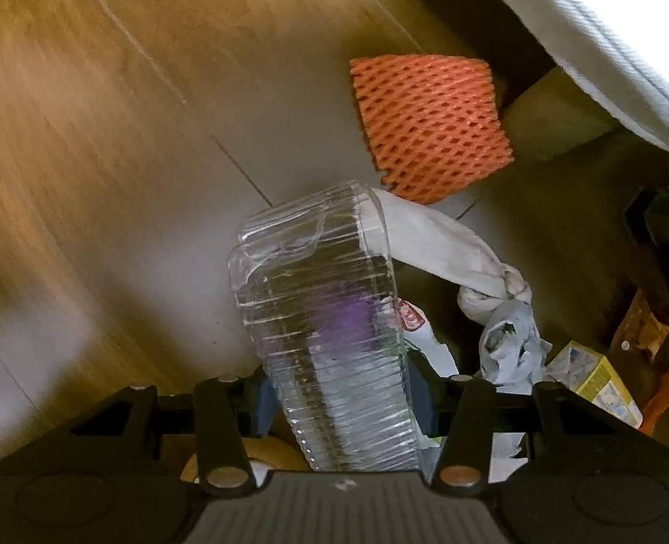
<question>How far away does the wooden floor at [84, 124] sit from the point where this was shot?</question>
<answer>Approx. 8.5 in.</answer>
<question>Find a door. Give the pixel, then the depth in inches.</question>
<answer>I can't find the door in this picture.</answer>
